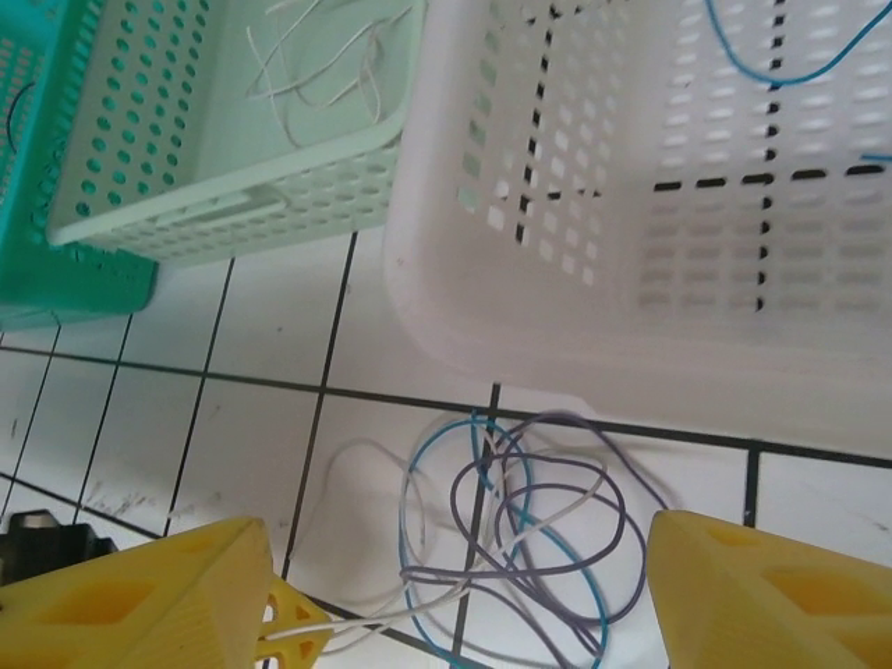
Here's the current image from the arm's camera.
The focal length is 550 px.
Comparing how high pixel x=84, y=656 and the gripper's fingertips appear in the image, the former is lower.
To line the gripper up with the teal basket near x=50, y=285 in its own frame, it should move 24 cm left and 4 cm down.
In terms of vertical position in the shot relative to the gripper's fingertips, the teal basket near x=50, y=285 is further up.
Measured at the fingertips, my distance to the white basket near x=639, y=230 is 17 cm.
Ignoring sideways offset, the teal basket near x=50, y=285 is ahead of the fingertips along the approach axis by 23 cm.
